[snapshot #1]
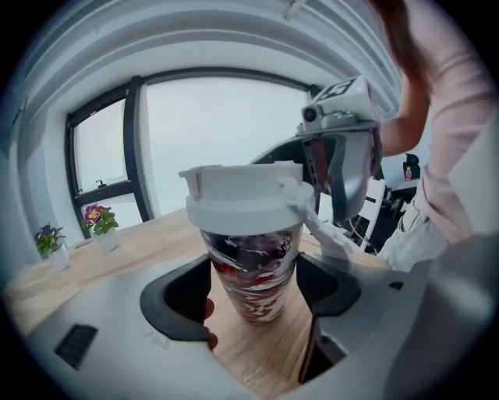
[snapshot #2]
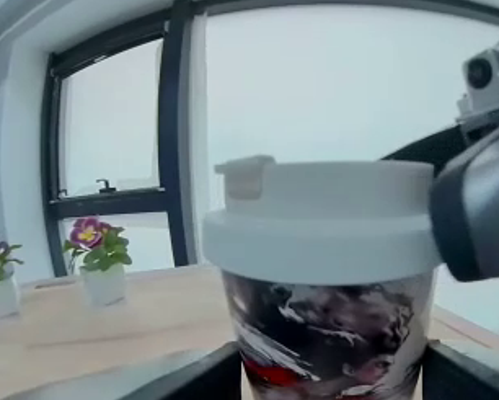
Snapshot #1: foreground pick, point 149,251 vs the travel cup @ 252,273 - the travel cup @ 252,273
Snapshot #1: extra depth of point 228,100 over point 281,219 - 0.74 m
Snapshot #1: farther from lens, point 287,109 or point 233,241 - point 287,109
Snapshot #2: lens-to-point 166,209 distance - 1.08 m
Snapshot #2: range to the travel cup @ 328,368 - 0.05 m
